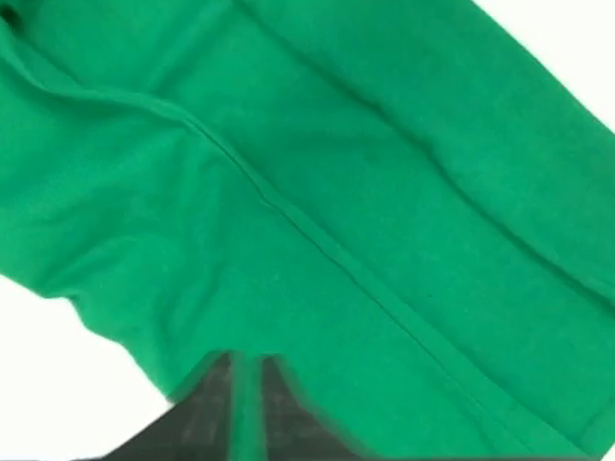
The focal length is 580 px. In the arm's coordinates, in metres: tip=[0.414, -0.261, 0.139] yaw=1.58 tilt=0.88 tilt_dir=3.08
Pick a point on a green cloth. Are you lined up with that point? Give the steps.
Green cloth: pixel (255, 144)
Spot straight below the gripper: (234, 328)
Gap right in the picture ≈ 0.010 m
Gap up in the picture ≈ 0.085 m
Picture right, in the arm's axes = (cos(yaw), sin(yaw)) = (cos(1.58), sin(1.58)) = (-0.009, 1.000)
Picture up, in the arm's axes = (-sin(yaw), cos(yaw)) = (-1.000, -0.009)
Move = gap right · picture right + gap up · picture up = 0.010 · (-0.009, 1.000) + 0.085 · (-1.000, -0.009) = (-0.085, 0.009) m
Target = tip + move = (0.414, -0.261) + (-0.085, 0.009) = (0.329, -0.252) m
Distance to move = √((-0.085)² + 0.009²) = 0.085 m
Lined up (within 0.02 m)? 0.085 ≥ 0.02, so no
